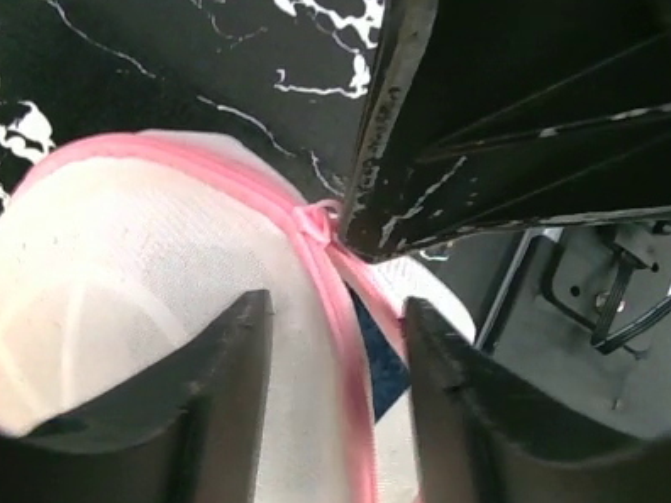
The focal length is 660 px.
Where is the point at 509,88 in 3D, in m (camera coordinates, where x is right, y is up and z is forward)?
(0.028, 0.026, 0.104)

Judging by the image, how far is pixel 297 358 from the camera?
14.7 cm

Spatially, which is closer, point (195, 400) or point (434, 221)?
point (195, 400)

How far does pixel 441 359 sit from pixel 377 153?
3.9 centimetres

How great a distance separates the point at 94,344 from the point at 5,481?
13.2cm

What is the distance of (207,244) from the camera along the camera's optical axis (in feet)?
0.510

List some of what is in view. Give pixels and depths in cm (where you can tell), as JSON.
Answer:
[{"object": "navy bra", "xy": [388, 368]}, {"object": "bag", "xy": [124, 305], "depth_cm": 16.4}]

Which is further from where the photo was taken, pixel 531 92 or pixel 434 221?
pixel 434 221

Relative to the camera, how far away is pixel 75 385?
17.1 centimetres

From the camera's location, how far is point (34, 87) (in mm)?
296

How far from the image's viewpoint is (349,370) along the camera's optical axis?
0.494 feet

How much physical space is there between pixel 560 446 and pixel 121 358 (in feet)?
0.405

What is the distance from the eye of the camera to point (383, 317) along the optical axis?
0.509 feet

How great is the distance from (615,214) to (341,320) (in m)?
0.060

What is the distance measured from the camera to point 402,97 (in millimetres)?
107

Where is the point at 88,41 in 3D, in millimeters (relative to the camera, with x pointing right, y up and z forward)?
(-115, 99, 306)

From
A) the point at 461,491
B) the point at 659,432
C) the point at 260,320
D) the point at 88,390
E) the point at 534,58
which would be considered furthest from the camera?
the point at 659,432

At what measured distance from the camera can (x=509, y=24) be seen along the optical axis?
92mm
